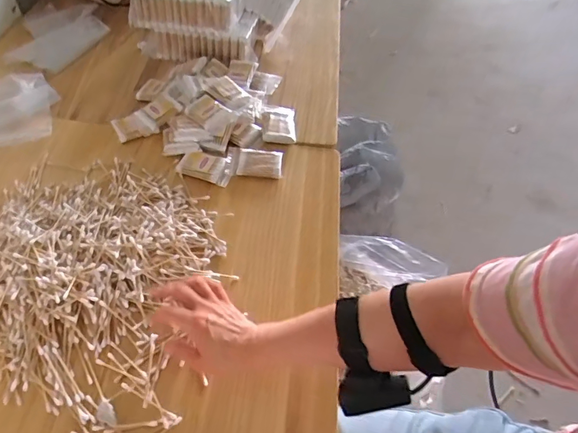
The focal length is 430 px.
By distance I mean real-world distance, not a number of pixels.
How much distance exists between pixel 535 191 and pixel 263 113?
1.17 meters

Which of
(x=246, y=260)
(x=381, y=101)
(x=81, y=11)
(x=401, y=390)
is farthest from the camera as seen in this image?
(x=381, y=101)

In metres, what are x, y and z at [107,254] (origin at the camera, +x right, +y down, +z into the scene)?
(-0.267, 0.055, 0.600)

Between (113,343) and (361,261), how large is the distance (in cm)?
73.2

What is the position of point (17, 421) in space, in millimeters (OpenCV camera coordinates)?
(-326, 246, 480)

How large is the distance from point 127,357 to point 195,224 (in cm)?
23.0

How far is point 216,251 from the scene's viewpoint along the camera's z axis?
655 mm

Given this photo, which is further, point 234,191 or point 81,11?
point 81,11

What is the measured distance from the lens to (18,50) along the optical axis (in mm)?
940

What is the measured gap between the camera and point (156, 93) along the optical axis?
858mm

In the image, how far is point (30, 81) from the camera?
2.776 ft

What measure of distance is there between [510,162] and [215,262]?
1.41 metres

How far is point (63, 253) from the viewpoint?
0.58 metres

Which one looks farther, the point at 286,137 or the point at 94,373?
the point at 286,137

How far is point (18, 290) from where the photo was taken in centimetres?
53.8

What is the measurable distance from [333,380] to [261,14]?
2.700 ft

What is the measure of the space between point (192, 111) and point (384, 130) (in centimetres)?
88.9

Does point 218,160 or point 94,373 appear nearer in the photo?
point 94,373

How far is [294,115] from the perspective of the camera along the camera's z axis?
87.6 cm

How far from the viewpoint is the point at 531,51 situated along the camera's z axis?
2.07 m

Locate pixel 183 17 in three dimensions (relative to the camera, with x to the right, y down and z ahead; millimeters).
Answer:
(-226, -423, 886)

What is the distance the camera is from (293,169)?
0.80 meters

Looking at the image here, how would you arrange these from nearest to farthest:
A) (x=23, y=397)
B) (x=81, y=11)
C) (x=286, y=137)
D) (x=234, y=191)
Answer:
(x=23, y=397), (x=234, y=191), (x=286, y=137), (x=81, y=11)
